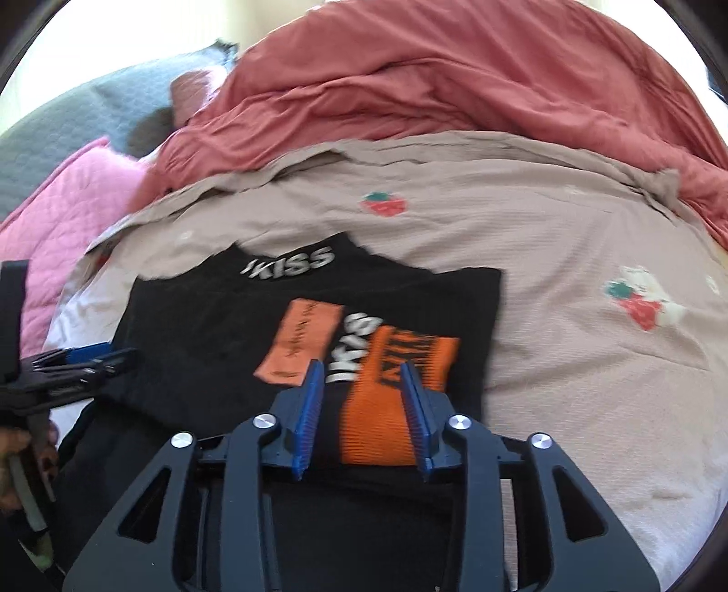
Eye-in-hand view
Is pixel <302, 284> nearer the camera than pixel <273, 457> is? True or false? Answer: false
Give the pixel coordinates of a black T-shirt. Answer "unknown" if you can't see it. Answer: <205, 328>
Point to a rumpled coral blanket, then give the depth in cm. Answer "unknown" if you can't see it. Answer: <455, 82>, 35 cm
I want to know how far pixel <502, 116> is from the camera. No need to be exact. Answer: 35 cm
